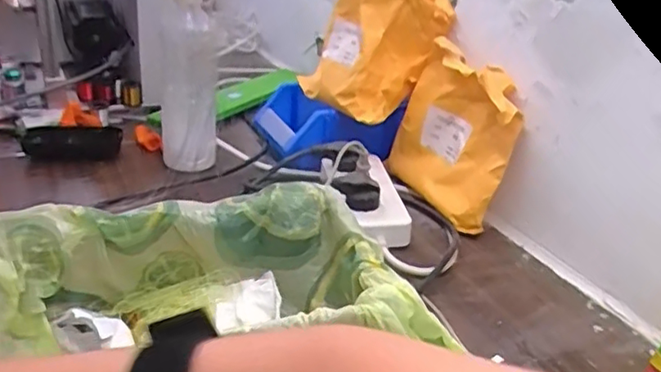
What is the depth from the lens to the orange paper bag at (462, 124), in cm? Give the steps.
Opposite edges: (499, 67), (442, 213)
True size across the view ≈ 17.4 cm
Apparent size = sqrt((499 - 442)^2 + (213 - 67)^2) = 157 px
Focal length ≈ 600 px
Depth = focal length * true size / apparent size = 600 * 17.4 / 157 = 66.5 cm
